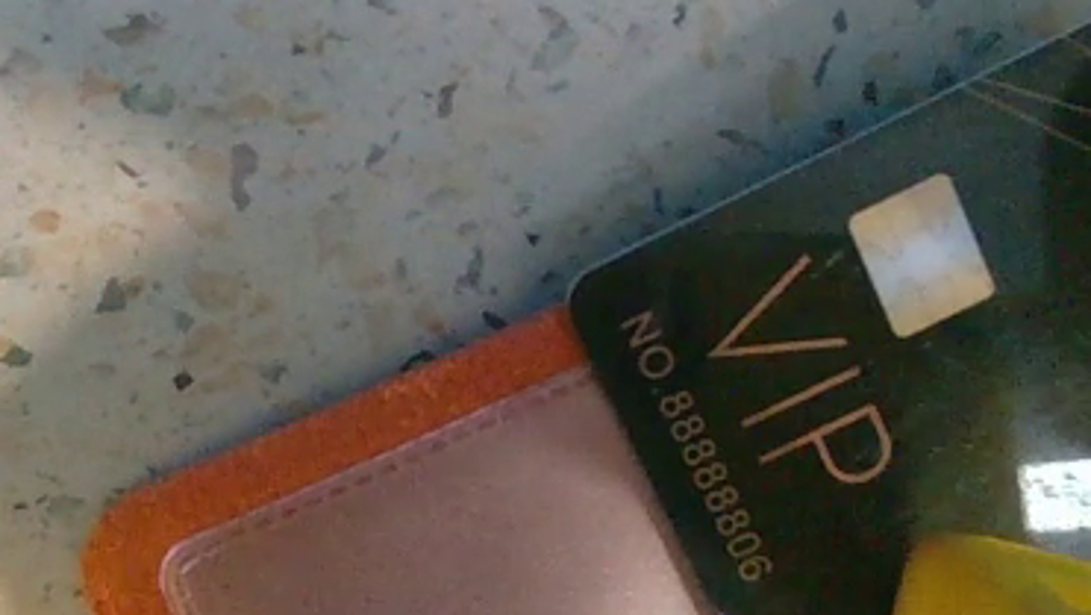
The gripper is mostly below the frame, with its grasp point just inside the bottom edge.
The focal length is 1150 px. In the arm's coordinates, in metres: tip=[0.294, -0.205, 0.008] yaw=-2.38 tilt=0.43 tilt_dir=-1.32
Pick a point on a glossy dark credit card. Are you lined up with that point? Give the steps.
Glossy dark credit card: at (916, 354)
Going straight down, the gripper lands at: (398, 591)
Offset right in the picture: about 0.042 m
Offset up in the picture: about 0.018 m
Picture right, in the arm's axes = (cos(yaw), sin(yaw)) = (cos(-2.38), sin(-2.38)) = (-0.724, -0.690)
Picture up, in the arm's axes = (-sin(yaw), cos(yaw)) = (0.690, -0.724)
Move = offset right * picture right + offset up * picture up = 0.042 * (-0.724, -0.690) + 0.018 * (0.690, -0.724) = (-0.018, -0.042) m
Target = tip + move = (0.294, -0.205) + (-0.018, -0.042) = (0.276, -0.247) m
Length of the move = sqrt((-0.018)^2 + (-0.042)^2) = 0.046 m
Lined up (within 0.02 m)? 0.046 >= 0.02, so no
